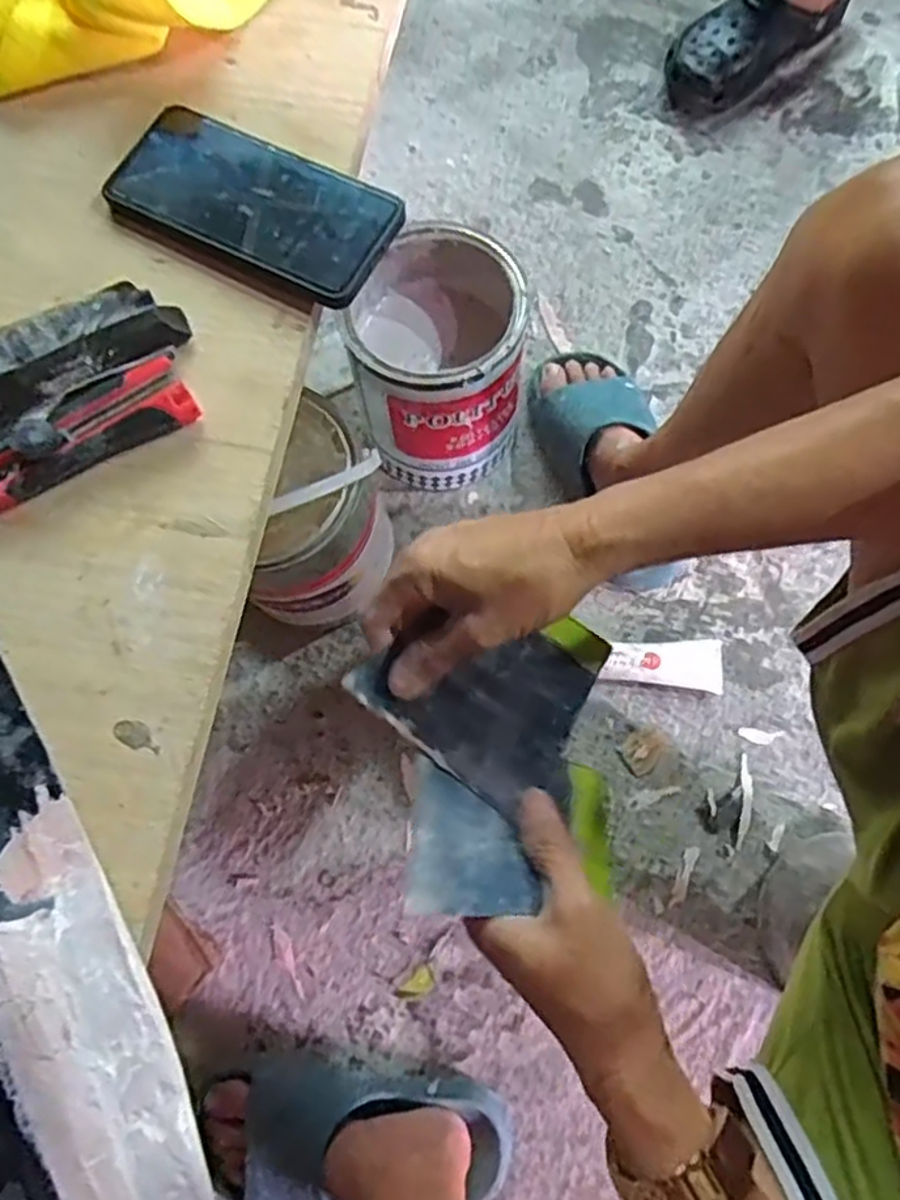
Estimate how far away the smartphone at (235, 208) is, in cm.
45.4
